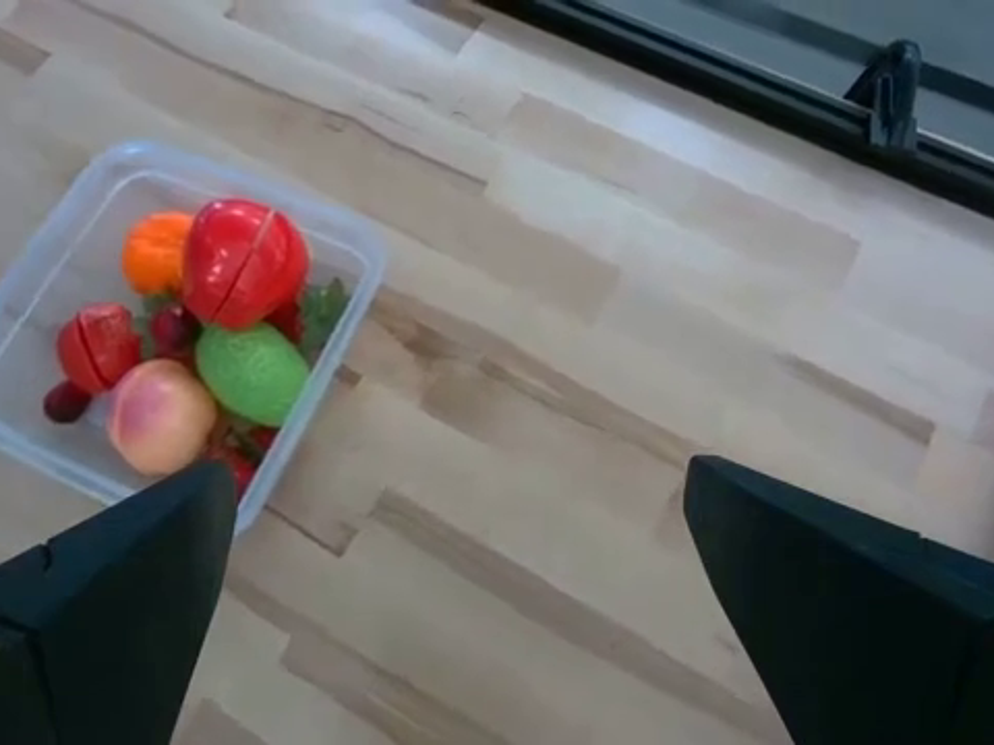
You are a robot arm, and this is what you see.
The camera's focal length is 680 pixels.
Q: How far off are the gripper fingertips from the small dark red berry at (69, 400)? A rough figure will do. Reply in plain English.
A: Measured at the fingertips, my distance to the small dark red berry at (69, 400) is 32 cm.
Q: Does the produce at (164, 410) appear on the left or right relative to the tool tip? Reply in plain English.
A: With the gripper as reference, the produce at (164, 410) sits to the left.
Q: How far does the red fruit at (247, 255) sit to either side of the jaws? A rough figure will do. Reply in plain English.
A: With respect to the gripper tips, the lateral displacement of the red fruit at (247, 255) is 9 cm left.
Q: After going 50 cm forward, am I still short of the produce at (164, 410)? Yes or no?
A: No.
Q: How far is the red fruit at (247, 255) from me, looking through this camera? A rough figure will do. Reply in plain English.
A: The red fruit at (247, 255) has a depth from the camera of 31 cm.
